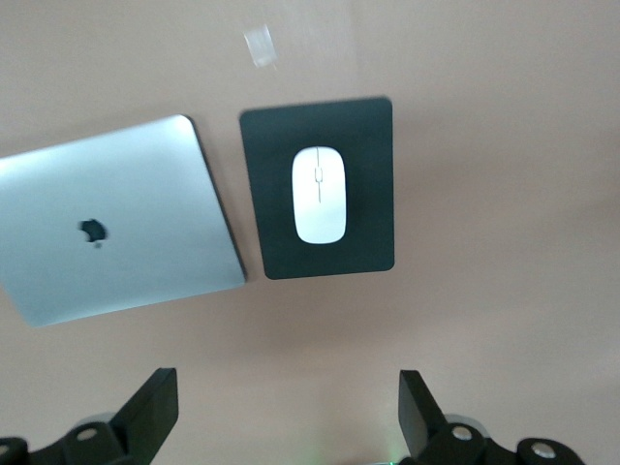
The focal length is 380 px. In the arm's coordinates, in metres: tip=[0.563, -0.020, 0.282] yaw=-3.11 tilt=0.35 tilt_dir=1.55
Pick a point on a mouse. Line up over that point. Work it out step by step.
Mouse: pixel (320, 189)
Going straight down, the gripper lands at: (306, 186)
Gap right in the picture ≈ 0.015 m
Gap up in the picture ≈ -0.003 m
Picture right, in the arm's axes = (cos(yaw), sin(yaw)) = (cos(-3.11), sin(-3.11)) = (-1.000, -0.032)
Picture up, in the arm's axes = (-sin(yaw), cos(yaw)) = (0.032, -1.000)
Move = gap right × picture right + gap up × picture up = 0.015 × (-1.000, -0.032) + (-0.003) × (0.032, -1.000) = (-0.015, 0.003) m
Goal = tip + move = (0.563, -0.020) + (-0.015, 0.003) = (0.548, -0.017) m
Distance to move = √((-0.015)² + 0.003²) = 0.015 m
Lined up before the move (within 0.02 m)? 0.015 < 0.02, so yes
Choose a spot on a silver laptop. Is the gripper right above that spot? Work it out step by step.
Silver laptop: pixel (112, 223)
Going straight down, the gripper lands at: (306, 186)
Gap right in the picture ≈ -0.224 m
Gap up in the picture ≈ -0.039 m
Picture right, in the arm's axes = (cos(yaw), sin(yaw)) = (cos(-3.11), sin(-3.11)) = (-1.000, -0.032)
Picture up, in the arm's axes = (-sin(yaw), cos(yaw)) = (0.032, -1.000)
Move = gap right × picture right + gap up × picture up = -0.224 × (-1.000, -0.032) + (-0.039) × (0.032, -1.000) = (0.223, 0.046) m
Goal = tip + move = (0.563, -0.020) + (0.223, 0.046) = (0.786, 0.026) m
Distance to move = √(0.223² + 0.046²) = 0.228 m
Lined up (within 0.02 m)? 0.228 ≥ 0.02, so no
